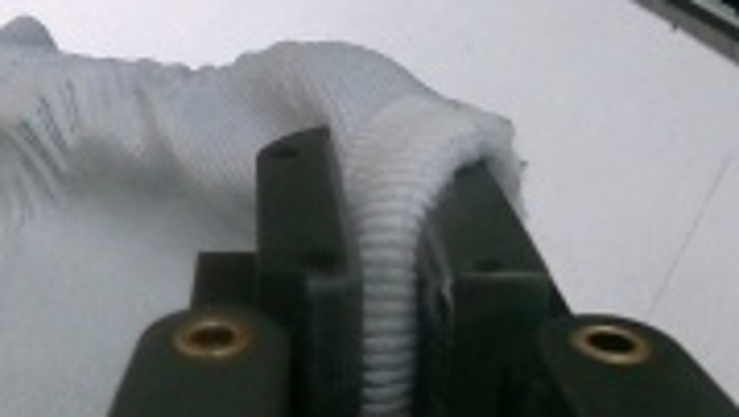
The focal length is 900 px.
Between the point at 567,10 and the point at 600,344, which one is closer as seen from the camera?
the point at 600,344

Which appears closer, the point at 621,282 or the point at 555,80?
the point at 621,282

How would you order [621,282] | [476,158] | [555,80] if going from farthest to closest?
[555,80] > [621,282] > [476,158]

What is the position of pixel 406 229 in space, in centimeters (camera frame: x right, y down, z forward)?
(0.4, 0.2, 9.9)

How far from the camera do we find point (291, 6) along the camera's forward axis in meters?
0.41

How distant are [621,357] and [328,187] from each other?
3.9cm

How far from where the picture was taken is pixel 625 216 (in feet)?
1.26

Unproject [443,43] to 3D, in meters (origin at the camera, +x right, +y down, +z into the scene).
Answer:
(0.033, -0.074, 0.417)

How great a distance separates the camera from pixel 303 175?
0.346ft

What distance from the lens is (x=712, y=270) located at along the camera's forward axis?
1.250 feet

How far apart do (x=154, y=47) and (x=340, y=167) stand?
284 mm

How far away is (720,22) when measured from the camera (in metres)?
1.47

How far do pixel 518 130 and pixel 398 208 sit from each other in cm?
30.5

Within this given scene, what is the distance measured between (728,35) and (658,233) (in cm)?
122.0

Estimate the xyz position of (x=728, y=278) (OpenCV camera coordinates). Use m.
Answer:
(0.148, 0.030, 0.381)

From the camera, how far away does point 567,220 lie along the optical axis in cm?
37.6

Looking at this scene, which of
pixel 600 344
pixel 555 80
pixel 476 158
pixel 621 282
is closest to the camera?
pixel 600 344

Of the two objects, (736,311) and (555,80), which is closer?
(736,311)

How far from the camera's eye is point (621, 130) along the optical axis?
414 millimetres

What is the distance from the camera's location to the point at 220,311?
0.08m

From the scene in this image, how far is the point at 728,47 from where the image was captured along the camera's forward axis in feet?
4.95

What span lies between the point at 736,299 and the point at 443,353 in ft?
1.06
